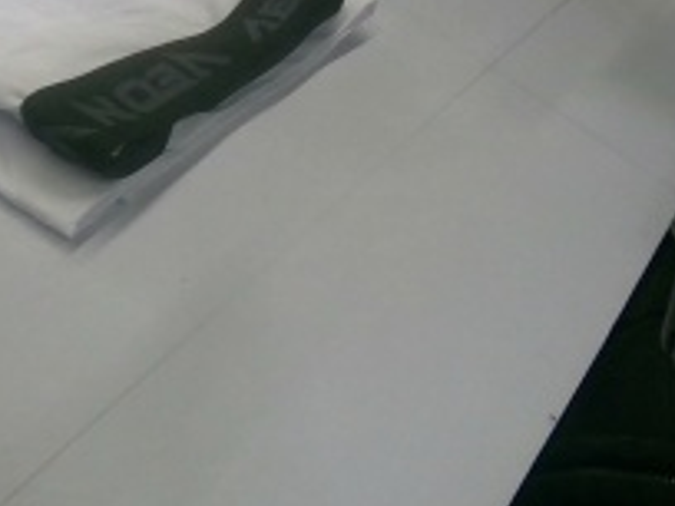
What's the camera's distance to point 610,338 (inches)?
~11.1 in
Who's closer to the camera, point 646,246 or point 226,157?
Point 226,157
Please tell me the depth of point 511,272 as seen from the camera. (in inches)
~11.2 in
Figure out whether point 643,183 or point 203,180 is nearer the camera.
Point 203,180
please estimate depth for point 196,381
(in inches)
~8.5 in
